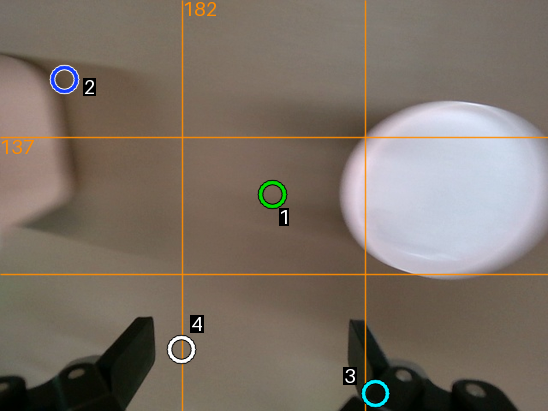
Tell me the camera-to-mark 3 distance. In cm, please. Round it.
10 cm.
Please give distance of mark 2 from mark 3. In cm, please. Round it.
48 cm.
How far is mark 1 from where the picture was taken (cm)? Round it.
40 cm.
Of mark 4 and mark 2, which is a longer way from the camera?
Mark 4.
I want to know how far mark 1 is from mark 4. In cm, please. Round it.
32 cm.
